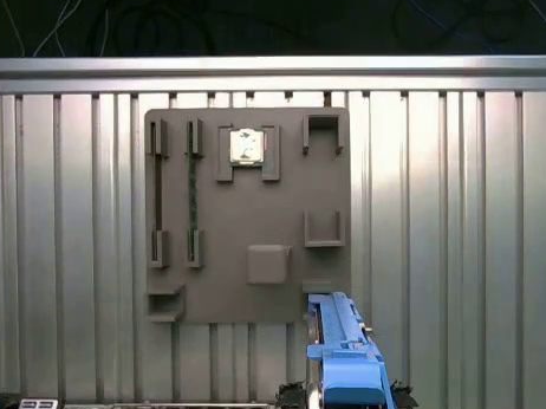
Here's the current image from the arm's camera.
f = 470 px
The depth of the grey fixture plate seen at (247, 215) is 18.8 inches.
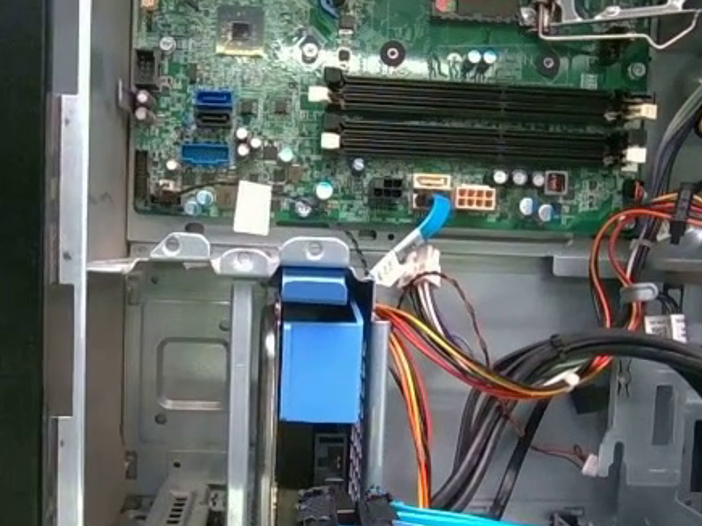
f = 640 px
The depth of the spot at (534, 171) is 12.5 inches.
